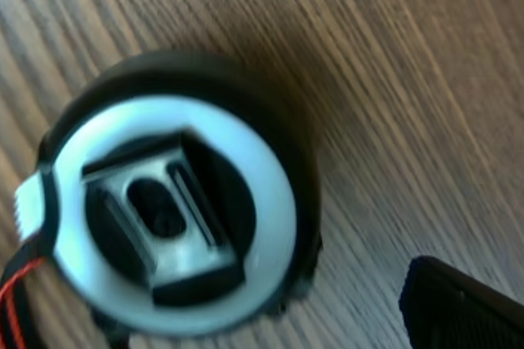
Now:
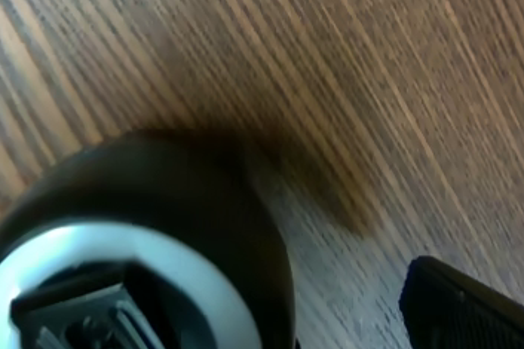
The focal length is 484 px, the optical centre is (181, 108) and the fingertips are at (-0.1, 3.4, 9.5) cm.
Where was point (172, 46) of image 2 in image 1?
out of view
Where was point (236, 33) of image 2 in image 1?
out of view
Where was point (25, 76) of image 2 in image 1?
[77, 0]
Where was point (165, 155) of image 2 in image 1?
[205, 56]
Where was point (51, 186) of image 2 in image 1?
[110, 77]
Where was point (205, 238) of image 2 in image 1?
[248, 112]
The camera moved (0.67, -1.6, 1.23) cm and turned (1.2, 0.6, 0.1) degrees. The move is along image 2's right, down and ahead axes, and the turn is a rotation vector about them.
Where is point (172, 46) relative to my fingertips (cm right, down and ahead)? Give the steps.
In image 1: out of view, so can't triangulate
Estimated depth ≈ 9.6 cm
Right of the camera = (x - centre x) × depth / focal length = (172 - 181) × 9.6 / 484 = -0.2 cm
Down from the camera = (y - centre y) × depth / focal length = (46 - 108) × 9.6 / 484 = -1.2 cm
From the fingertips = (right, down, depth) - fingertips = (-0.2, -1.2, 9.6) - (-0.1, 3.4, 9.5) = (-0.1, -4.6, 0.1) cm
Between the fingers? no
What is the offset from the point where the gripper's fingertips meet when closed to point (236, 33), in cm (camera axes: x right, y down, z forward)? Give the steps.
In image 1: out of view, so can't triangulate
Estimated depth ≈ 9.5 cm
Right of the camera = (x - centre x) × depth / focal length = (236 - 181) × 9.5 / 484 = 1.1 cm
Down from the camera = (y - centre y) × depth / focal length = (33 - 108) × 9.5 / 484 = -1.5 cm
From the fingertips = (right, down, depth) - fingertips = (1.1, -1.5, 9.5) - (-0.1, 3.4, 9.5) = (1.2, -4.9, 0.0) cm
Between the fingers? no
